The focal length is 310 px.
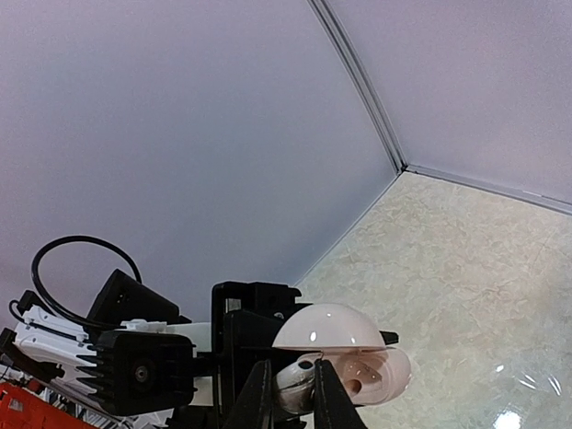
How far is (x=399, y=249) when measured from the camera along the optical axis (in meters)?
0.627

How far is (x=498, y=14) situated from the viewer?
334mm

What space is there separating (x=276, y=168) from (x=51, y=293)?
1.788 ft

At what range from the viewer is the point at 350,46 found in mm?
650

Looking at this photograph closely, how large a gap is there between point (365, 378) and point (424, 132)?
27.71 inches

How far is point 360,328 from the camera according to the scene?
4.02 inches

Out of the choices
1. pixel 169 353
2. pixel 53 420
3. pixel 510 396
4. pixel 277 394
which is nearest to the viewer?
pixel 277 394

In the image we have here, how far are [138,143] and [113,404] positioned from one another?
0.515m

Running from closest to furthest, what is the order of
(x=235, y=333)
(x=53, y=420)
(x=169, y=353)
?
(x=169, y=353)
(x=235, y=333)
(x=53, y=420)

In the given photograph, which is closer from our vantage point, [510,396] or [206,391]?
[206,391]

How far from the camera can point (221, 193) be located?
624mm

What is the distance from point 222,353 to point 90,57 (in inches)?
21.30

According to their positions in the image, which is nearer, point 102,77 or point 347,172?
point 102,77

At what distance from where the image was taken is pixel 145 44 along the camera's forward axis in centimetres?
47.3

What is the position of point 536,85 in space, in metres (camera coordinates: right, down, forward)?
(0.408, -0.210, 0.367)

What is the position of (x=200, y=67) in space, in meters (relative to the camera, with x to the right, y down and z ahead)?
(-0.163, -0.278, 0.536)

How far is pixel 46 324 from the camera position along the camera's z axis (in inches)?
11.22

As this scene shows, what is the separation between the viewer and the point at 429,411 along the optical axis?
0.367 m

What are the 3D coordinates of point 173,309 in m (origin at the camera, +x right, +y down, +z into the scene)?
(-0.086, 0.073, 0.223)

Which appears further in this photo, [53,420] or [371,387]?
[53,420]

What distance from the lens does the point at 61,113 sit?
0.434m

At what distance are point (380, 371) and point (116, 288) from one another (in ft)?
0.604

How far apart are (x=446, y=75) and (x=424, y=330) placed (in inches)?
18.62
